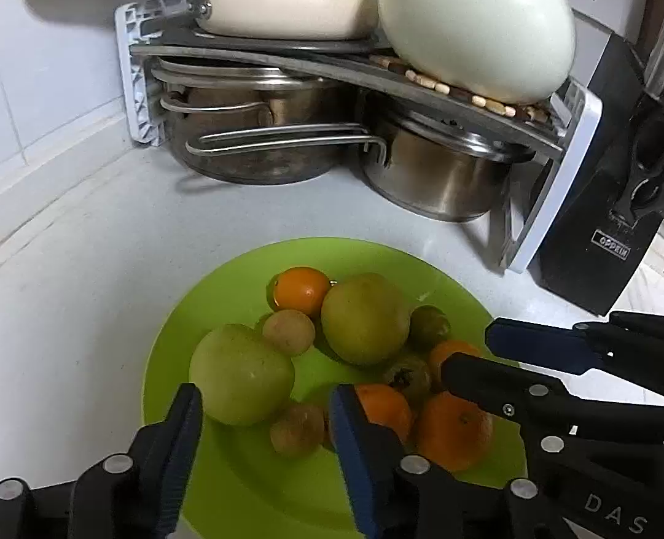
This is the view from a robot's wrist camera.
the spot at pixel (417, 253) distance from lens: 306 millimetres.
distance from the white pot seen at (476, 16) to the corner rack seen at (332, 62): 111 millimetres.
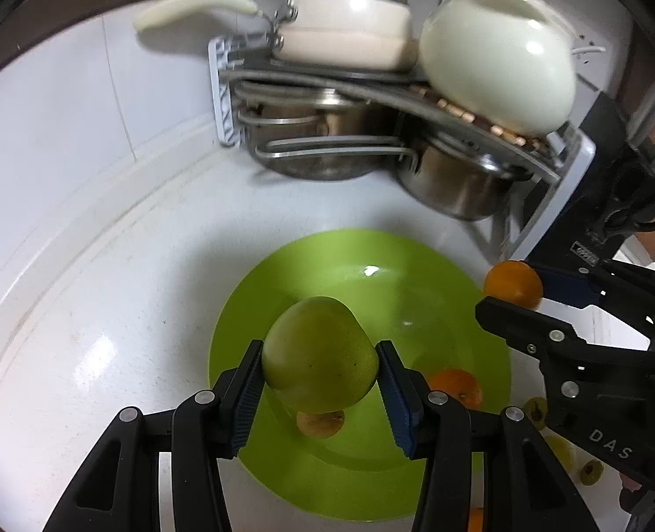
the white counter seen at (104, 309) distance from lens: 183 millimetres.
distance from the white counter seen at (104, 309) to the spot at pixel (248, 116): 220 millimetres.
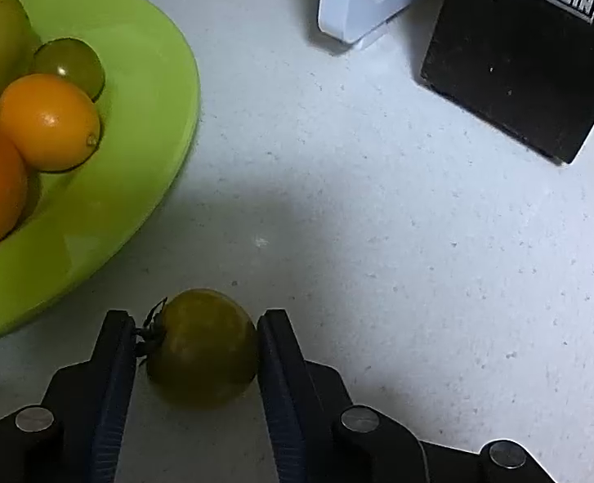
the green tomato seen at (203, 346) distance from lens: 108 millimetres.
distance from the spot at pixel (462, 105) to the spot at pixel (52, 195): 176 millimetres.
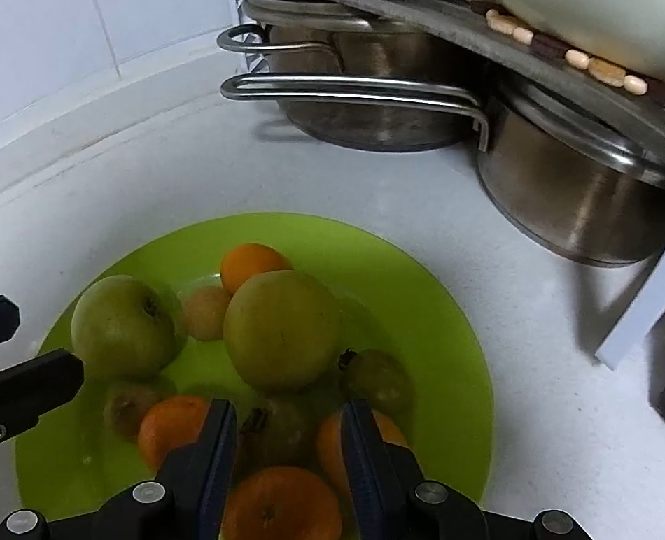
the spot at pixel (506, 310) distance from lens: 218 millimetres.
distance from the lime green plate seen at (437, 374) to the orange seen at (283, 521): 91 millimetres.
